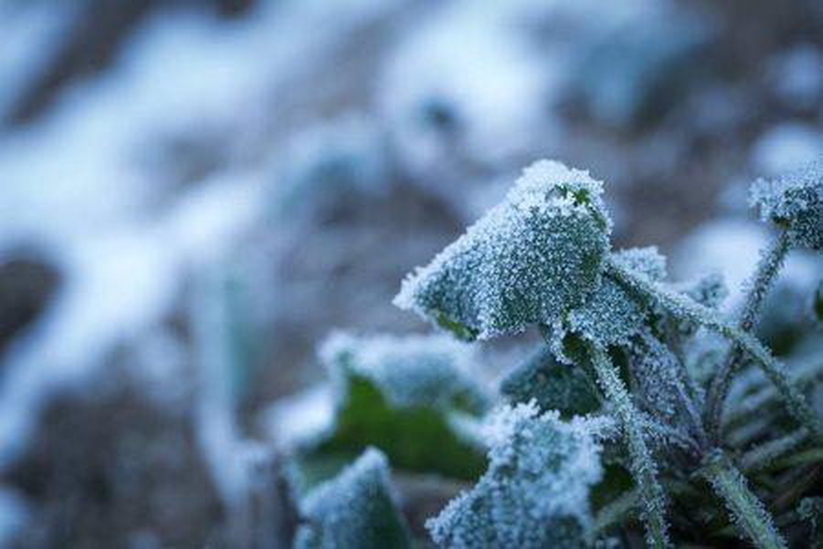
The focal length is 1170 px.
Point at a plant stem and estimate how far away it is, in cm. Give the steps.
Location: (747, 326)
Edge pixels: (710, 441), (783, 231)
Size in the image = √((783 - 710)² + (441 - 231)²) = 222 px
Real size ≈ 3.3 cm
Depth = focal length × real size / size in the image = 1170 × 3.3 / 222 = 17.4 cm
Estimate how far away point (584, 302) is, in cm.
16.6
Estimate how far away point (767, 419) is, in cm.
19.5
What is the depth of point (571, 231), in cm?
16.3
